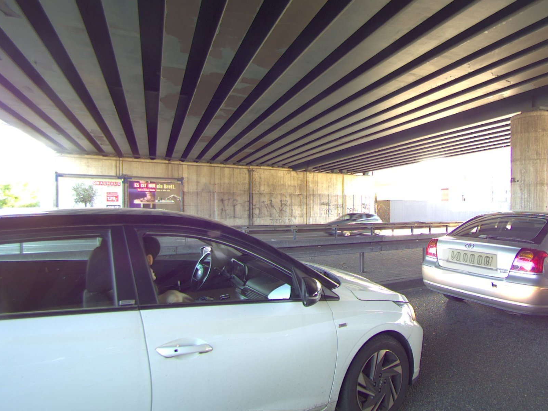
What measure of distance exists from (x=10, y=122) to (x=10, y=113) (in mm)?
1326

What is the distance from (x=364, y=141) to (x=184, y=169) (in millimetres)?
13143

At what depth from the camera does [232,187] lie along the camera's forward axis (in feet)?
88.5

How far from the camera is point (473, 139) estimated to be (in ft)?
62.5

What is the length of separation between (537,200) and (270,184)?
19.6 m

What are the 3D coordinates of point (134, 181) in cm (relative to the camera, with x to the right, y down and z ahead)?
(-959, -160, 2366)

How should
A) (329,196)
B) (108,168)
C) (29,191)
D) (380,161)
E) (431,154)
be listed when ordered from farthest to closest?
(29,191) > (329,196) > (380,161) > (431,154) > (108,168)

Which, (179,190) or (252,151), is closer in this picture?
(252,151)

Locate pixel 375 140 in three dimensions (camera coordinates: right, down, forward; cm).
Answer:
(654, -401, 2140)

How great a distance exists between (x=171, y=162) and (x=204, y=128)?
361 inches

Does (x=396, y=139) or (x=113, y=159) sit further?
(x=113, y=159)

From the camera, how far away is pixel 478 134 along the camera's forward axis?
57.9 feet

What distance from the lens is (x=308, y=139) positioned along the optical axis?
20383 mm

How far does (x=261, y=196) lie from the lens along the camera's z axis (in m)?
28.3

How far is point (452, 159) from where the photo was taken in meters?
66.1

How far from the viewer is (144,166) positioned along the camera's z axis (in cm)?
2402

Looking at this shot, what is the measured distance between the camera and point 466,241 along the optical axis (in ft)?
14.3

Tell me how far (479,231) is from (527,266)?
67cm

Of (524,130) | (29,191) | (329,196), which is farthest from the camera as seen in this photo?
(29,191)

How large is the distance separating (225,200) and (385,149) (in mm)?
12627

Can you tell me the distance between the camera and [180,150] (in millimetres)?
25735

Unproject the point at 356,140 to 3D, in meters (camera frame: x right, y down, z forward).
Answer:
(4.81, -3.60, 19.42)

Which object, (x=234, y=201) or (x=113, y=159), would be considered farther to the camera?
(x=234, y=201)
